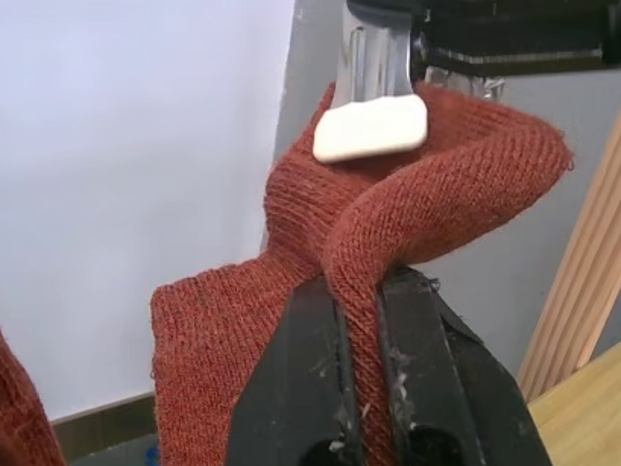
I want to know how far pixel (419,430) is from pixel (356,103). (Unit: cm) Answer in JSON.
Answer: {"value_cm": 7.5}
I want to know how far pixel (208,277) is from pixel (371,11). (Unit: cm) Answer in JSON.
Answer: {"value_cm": 6.2}
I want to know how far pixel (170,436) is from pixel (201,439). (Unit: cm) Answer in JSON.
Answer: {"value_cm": 0.7}
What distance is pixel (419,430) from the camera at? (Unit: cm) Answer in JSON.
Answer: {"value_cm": 6.4}
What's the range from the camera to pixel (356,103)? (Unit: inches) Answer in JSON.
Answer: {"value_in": 4.8}
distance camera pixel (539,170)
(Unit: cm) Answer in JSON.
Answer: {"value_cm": 9.4}
